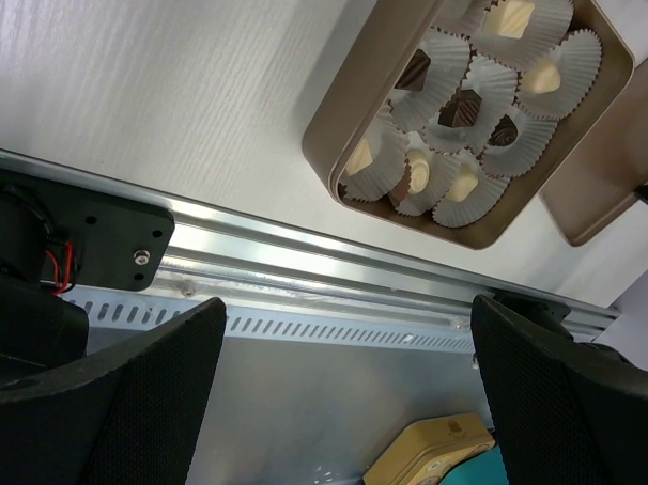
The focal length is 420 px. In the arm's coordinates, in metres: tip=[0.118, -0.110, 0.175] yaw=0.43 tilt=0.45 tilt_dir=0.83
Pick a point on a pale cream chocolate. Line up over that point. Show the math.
Pale cream chocolate: pixel (507, 19)
Where the gripper would land: (238, 111)
Offset right in the image ≈ 0.186 m
Offset up in the image ≈ 0.040 m
Image right, in the arm's axes = (cos(yaw), sin(yaw)) = (cos(0.43), sin(0.43)) = (0.909, 0.417)
Image up, in the arm's axes = (-sin(yaw), cos(yaw)) = (-0.417, 0.909)
Move = offset right × image right + offset up × image up = 0.186 × (0.909, 0.417) + 0.040 × (-0.417, 0.909) = (0.152, 0.114) m
Goal = tip + move = (0.118, -0.110) + (0.152, 0.114) = (0.270, 0.004) m
Distance to move = √(0.152² + 0.114²) = 0.190 m
Lined up already (within 0.02 m)? 0.190 ≥ 0.02, so no
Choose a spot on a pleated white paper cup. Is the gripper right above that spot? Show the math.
Pleated white paper cup: pixel (575, 57)
Where the gripper would land: (238, 111)
Offset right in the image ≈ 0.268 m
Offset up in the image ≈ 0.006 m
Image right, in the arm's axes = (cos(yaw), sin(yaw)) = (cos(0.43), sin(0.43)) = (0.909, 0.417)
Image up, in the arm's axes = (-sin(yaw), cos(yaw)) = (-0.417, 0.909)
Move = offset right × image right + offset up × image up = 0.268 × (0.909, 0.417) + 0.006 × (-0.417, 0.909) = (0.241, 0.117) m
Goal = tip + move = (0.118, -0.110) + (0.241, 0.117) = (0.359, 0.007) m
Distance to move = √(0.241² + 0.117²) = 0.268 m
Lined up (within 0.02 m)? 0.268 ≥ 0.02, so no
